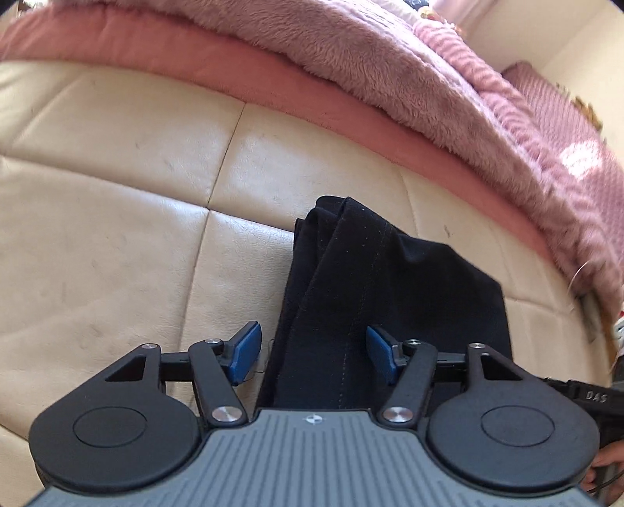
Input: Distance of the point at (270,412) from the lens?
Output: roughly 6.2cm
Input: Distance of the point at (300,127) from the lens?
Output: roughly 27.6cm
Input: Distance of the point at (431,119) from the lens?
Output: roughly 34.1cm
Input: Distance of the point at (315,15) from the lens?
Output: roughly 24.3cm
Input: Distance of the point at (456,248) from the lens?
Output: roughly 30.5cm
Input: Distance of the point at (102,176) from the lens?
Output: roughly 15.2cm
